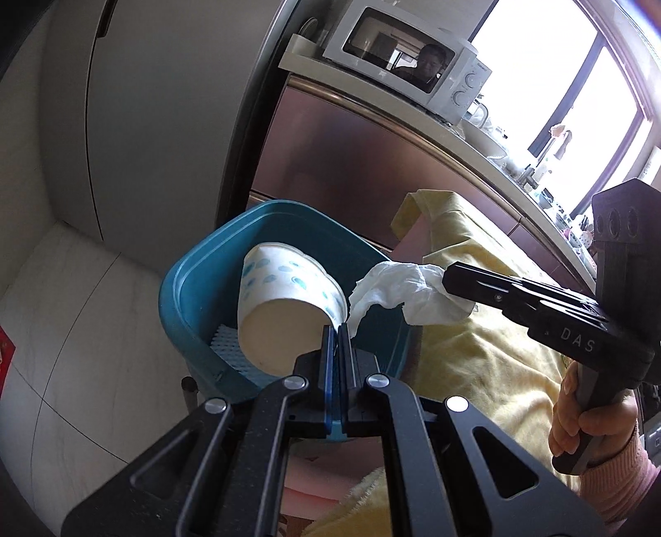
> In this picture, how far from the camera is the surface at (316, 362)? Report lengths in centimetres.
Around 9.7 centimetres.
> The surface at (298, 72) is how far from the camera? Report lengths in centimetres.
Depth: 40.0 centimetres.
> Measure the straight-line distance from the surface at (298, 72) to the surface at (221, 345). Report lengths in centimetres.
I get 50.8 centimetres.
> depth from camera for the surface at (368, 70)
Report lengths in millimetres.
The depth is 531 millimetres.
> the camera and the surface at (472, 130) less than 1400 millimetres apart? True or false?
true
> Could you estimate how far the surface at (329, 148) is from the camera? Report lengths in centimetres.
52.4 centimetres from the camera.
